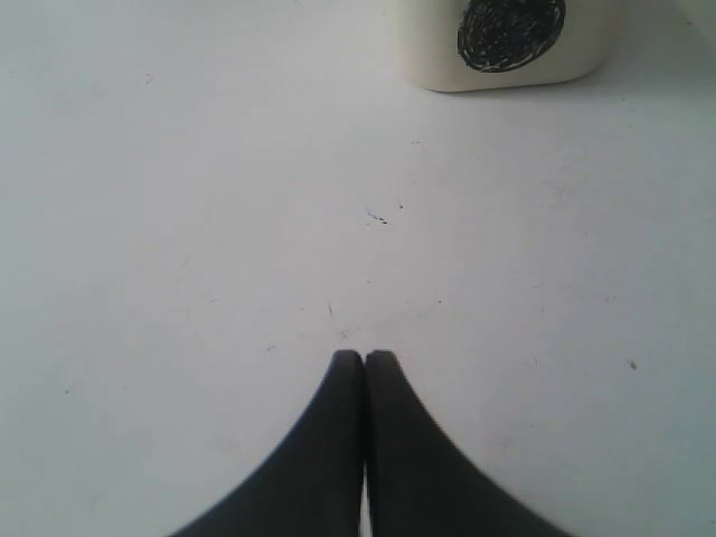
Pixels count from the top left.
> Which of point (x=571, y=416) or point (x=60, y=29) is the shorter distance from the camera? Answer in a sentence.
Point (x=571, y=416) is closer to the camera.
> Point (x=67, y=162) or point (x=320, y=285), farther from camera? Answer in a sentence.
Point (x=67, y=162) lies farther out.
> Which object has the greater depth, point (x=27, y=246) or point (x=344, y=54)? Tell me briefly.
Point (x=344, y=54), I'd say.
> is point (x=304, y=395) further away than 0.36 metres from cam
no
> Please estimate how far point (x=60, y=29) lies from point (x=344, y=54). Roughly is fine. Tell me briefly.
0.29 metres
